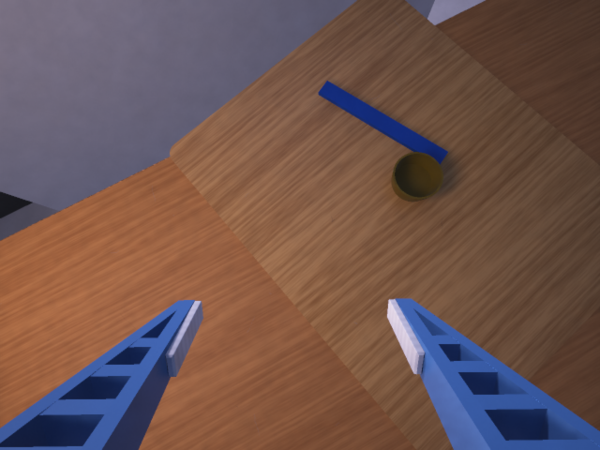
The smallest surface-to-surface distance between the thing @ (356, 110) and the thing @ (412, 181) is 9 mm.
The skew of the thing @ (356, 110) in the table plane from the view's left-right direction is 35 deg.
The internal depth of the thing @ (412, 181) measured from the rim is 19 mm.
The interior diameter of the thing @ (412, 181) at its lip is 45 mm.
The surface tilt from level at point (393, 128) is 1 deg.
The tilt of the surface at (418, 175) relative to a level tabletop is 0 deg.
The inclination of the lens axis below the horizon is 78 deg.
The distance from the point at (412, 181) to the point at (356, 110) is 98 mm.
